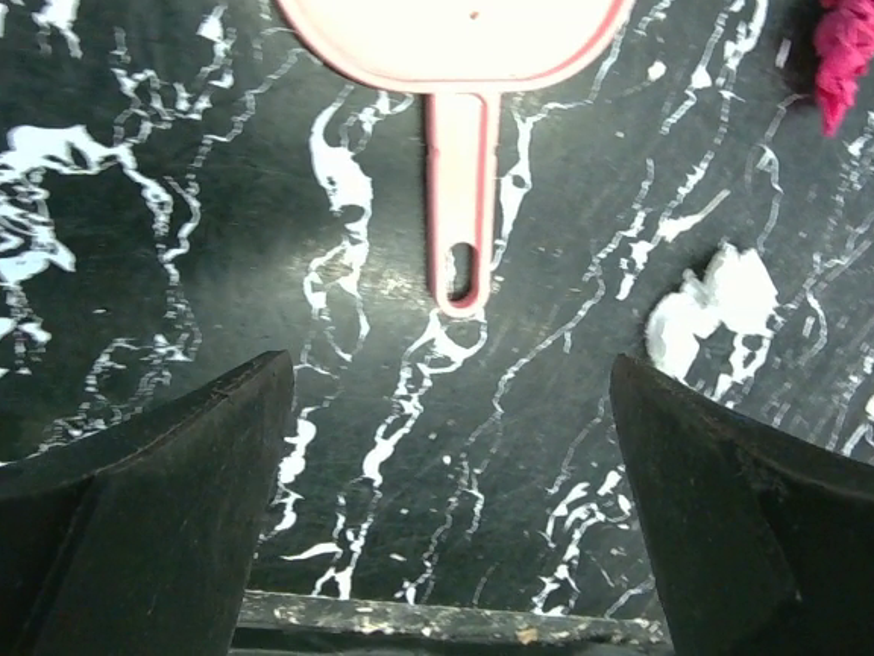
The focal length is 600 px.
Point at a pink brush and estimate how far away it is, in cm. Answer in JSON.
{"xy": [457, 216], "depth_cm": 20.9}
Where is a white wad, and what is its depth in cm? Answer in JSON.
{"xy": [712, 307], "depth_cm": 25.4}
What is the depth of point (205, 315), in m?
0.198
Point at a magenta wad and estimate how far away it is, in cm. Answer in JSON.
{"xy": [871, 18], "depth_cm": 20.9}
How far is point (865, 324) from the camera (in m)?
0.318
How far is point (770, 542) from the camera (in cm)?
7.6
